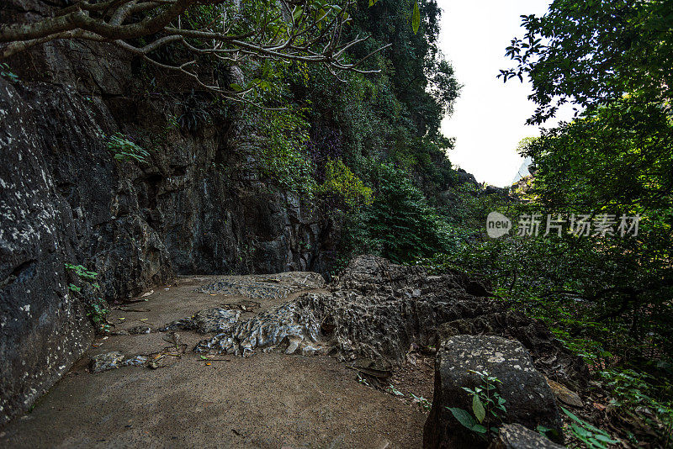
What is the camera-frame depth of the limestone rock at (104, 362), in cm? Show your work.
Opposite edges: (89, 366), (124, 357)
Real span across the line of sight ≈ 31.0 cm
Apparent span = sqrt((124 - 89)^2 + (366 - 357)^2) = 36 px
Focal length ≈ 270 px
Depth = focal length * real span / apparent span = 270 * 31.0 / 36 = 232.5 cm
